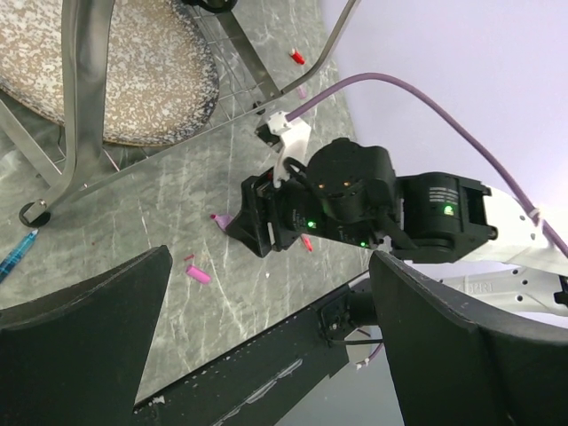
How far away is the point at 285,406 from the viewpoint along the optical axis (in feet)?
1.605

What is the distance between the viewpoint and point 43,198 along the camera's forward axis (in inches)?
10.68

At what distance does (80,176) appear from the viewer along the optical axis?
0.762 ft

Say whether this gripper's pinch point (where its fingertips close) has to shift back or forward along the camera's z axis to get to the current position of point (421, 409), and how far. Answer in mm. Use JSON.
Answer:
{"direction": "back", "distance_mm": 56}

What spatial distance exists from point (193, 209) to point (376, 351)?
1.569 ft

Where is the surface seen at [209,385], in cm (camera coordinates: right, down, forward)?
(-8.8, 20.4, 41.4)

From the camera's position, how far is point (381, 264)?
0.434ft

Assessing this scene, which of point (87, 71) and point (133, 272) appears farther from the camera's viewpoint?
point (87, 71)

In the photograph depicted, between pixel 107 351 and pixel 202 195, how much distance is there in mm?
385

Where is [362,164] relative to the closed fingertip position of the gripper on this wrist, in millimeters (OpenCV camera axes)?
(72, -59, 138)

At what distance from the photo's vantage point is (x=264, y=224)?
0.398m

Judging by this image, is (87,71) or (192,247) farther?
(192,247)

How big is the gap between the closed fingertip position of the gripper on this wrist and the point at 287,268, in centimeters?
42.2

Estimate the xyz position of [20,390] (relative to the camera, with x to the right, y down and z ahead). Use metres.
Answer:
(-0.051, 0.034, 0.067)

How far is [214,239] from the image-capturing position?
47.1cm

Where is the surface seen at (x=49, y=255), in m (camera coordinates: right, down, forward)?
(-0.220, 0.038, 0.325)

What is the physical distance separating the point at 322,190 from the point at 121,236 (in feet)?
0.763

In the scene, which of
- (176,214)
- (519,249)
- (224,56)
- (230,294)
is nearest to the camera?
(519,249)

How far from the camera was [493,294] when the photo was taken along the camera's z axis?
1.527ft

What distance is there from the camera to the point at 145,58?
40.0cm

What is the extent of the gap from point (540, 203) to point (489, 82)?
0.268 metres

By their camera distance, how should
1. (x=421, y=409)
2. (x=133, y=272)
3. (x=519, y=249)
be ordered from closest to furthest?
1. (x=421, y=409)
2. (x=133, y=272)
3. (x=519, y=249)

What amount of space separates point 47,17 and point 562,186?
0.846 meters

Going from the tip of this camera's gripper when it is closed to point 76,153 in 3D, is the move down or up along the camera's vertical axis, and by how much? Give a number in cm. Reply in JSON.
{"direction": "up", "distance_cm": 5.6}

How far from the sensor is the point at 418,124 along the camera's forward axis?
0.812 meters

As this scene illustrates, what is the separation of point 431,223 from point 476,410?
0.839 feet

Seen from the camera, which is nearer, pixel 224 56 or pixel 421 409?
pixel 421 409
